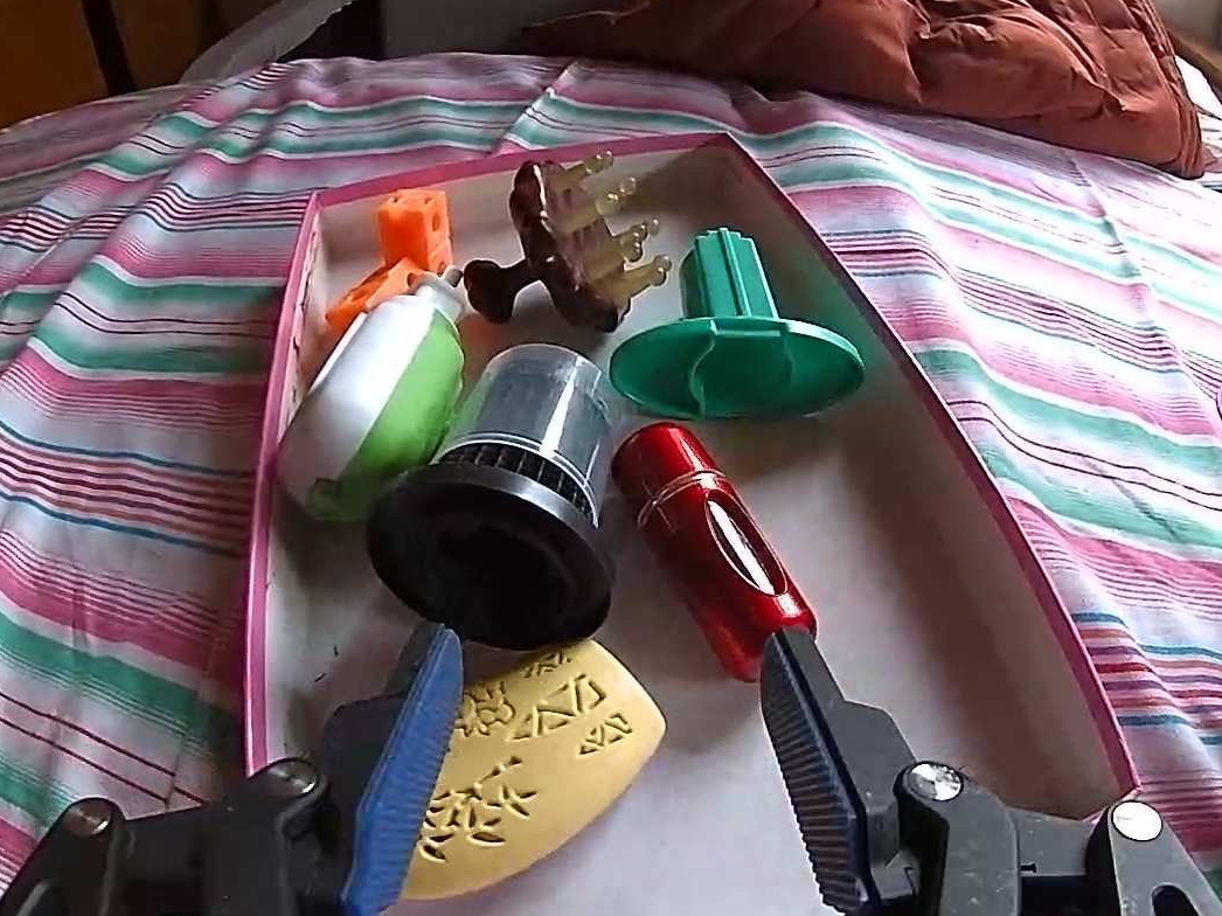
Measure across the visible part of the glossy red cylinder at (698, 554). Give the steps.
Real size ≈ 2.6 cm
Edges: (667, 574), (754, 520)
Size in pixels = √((754 - 667)² + (574 - 520)²) = 102 px
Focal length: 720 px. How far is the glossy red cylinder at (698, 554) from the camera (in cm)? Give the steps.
Distance from the camera = focal length · real size / size in pixels = 720 · 2.6 / 102 = 18.4 cm
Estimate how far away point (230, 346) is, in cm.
26.4
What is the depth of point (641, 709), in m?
0.144
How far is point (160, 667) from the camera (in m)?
0.172
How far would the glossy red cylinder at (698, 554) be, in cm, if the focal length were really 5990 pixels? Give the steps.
Distance from the camera = focal length · real size / size in pixels = 5990 · 2.6 / 102 = 152.7 cm
